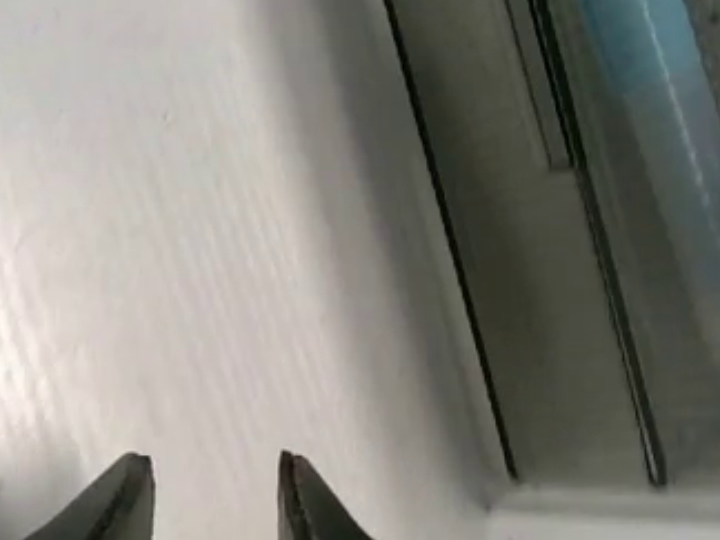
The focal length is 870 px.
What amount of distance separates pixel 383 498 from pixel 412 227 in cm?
8.2

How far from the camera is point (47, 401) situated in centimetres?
19.3

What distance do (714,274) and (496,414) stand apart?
0.08m

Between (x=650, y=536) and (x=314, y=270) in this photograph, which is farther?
(x=650, y=536)

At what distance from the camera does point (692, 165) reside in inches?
8.35

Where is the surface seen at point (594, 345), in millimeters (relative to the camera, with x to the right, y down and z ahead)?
(60, 20, 232)

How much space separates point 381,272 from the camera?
0.853ft

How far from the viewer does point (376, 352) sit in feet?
0.83

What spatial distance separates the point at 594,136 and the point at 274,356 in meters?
0.10

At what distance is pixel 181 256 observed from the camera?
8.74 inches

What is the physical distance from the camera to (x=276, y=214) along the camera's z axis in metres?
0.24

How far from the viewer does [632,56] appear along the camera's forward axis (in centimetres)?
21.6

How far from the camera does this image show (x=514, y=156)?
0.786 ft

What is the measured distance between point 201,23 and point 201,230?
0.188ft

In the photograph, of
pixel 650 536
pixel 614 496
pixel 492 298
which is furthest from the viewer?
pixel 650 536

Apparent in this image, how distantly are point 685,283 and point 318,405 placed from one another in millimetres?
96

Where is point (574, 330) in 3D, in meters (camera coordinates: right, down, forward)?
(0.055, 0.016, 0.236)

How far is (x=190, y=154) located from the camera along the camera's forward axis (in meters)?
0.23

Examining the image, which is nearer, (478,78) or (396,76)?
(478,78)

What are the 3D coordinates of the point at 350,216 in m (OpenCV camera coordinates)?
(-0.003, -0.015, 0.257)

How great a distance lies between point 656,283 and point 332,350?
0.277 feet

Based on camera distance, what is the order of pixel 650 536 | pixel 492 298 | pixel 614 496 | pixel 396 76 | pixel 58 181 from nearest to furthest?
pixel 58 181, pixel 614 496, pixel 492 298, pixel 396 76, pixel 650 536

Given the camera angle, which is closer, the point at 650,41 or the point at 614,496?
the point at 650,41
